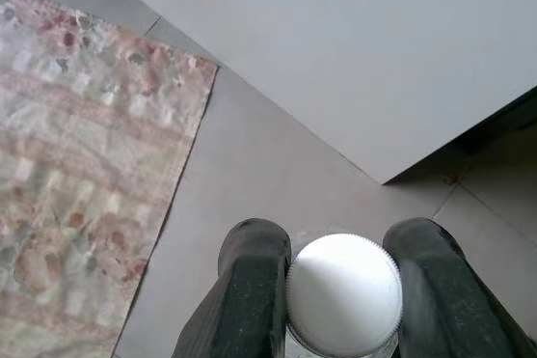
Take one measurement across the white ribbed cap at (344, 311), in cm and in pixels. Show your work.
Real size: about 2.6 cm
Edge pixels: (344, 234), (344, 357)
Size in pixels = 357 - 234 = 123 px
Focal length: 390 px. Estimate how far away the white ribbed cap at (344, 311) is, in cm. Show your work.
Distance = focal length * real size / size in pixels = 390 * 2.6 / 123 = 8.2 cm
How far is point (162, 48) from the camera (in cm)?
67.4
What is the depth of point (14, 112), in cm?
65.0
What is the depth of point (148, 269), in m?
0.661
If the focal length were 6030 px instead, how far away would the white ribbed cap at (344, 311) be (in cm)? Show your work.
Distance = focal length * real size / size in pixels = 6030 * 2.6 / 123 = 127.5 cm
